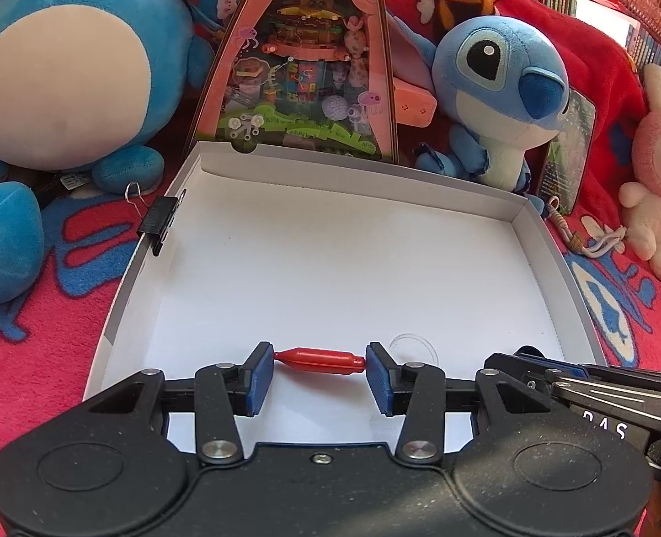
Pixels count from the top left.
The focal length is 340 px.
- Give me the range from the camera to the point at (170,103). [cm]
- About 21.1cm
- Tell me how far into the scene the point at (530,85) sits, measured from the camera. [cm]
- About 20.4cm
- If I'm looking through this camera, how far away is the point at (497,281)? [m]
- About 0.247m
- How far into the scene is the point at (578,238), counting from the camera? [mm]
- About 310mm
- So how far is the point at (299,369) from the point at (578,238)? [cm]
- About 34.0cm
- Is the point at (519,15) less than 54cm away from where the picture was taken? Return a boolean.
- True
